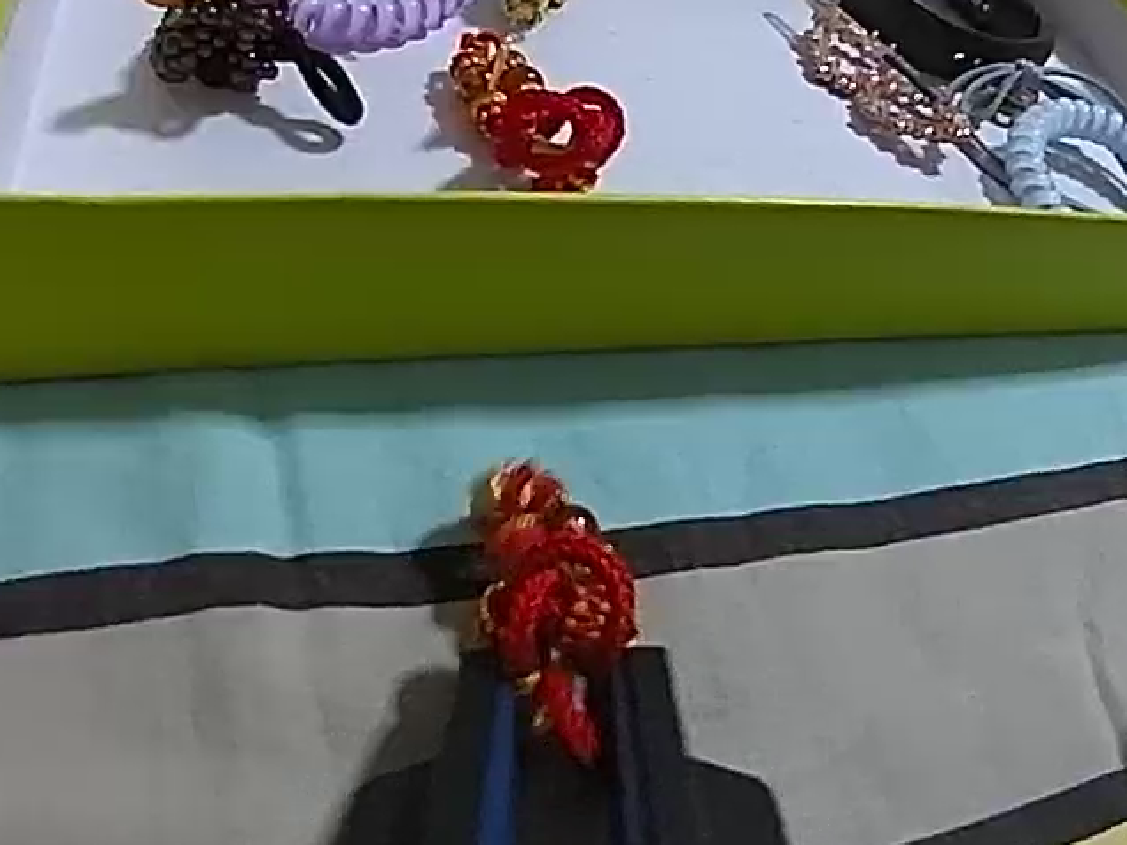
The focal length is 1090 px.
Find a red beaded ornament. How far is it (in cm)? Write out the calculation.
Pixel: (557, 608)
Opposite edges: (479, 612), (637, 612)
Span in pixels = 637 − 479 = 158 px
Real span ≈ 1.8 cm
Depth = focal length × real span ÷ span in pixels = 1090 × 1.8 ÷ 158 = 12.4 cm
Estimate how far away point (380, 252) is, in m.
0.14
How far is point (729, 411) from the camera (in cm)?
16.5
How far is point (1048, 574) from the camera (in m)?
0.16
